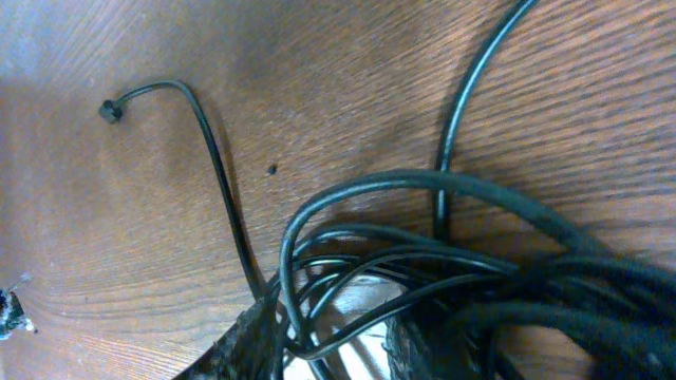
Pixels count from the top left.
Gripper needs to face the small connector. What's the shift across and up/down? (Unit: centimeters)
It needs 13.5 centimetres left and 3.0 centimetres up.
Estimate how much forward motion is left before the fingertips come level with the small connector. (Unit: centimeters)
Roughly 13.1 centimetres ahead of the tips.
